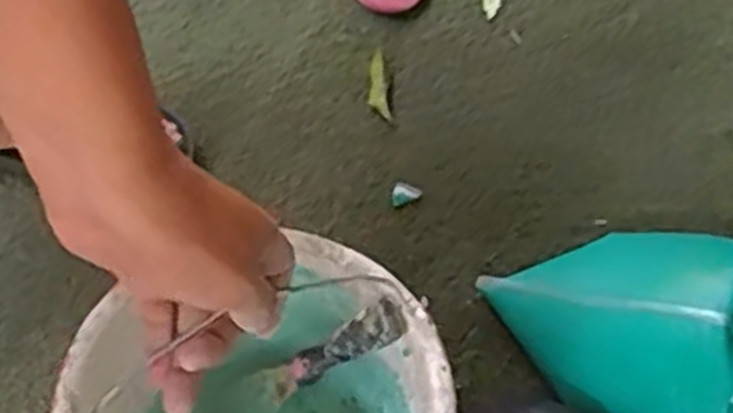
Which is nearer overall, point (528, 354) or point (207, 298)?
point (207, 298)

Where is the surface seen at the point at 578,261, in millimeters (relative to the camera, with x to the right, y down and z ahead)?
(187, 48, 824)

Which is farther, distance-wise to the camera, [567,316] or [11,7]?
[567,316]

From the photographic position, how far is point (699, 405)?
0.691 m

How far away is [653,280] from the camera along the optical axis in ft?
2.534

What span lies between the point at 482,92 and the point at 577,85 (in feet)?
0.309

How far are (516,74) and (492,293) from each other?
0.760 feet

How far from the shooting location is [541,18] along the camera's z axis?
3.116 feet

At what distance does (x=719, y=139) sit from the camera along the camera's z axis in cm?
89.2

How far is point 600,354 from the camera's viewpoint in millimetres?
758

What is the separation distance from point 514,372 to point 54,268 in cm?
43.1

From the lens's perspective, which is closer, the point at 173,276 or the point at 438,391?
the point at 173,276

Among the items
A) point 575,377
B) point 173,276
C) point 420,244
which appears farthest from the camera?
point 420,244

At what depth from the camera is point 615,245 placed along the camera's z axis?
0.823 meters

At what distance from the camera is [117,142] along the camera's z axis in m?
0.371

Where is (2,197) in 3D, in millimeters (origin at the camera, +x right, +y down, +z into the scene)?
(-348, -9, 925)

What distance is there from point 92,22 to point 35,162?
6.4cm

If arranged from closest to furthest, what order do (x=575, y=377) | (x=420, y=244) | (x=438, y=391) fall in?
(x=438, y=391) → (x=575, y=377) → (x=420, y=244)

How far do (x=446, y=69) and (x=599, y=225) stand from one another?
8.45 inches

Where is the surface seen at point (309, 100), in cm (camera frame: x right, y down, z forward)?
(-5.6, -10.5, 93.8)

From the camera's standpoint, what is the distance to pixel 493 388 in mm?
814

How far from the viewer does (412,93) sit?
0.924 metres

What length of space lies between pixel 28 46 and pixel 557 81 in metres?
0.658
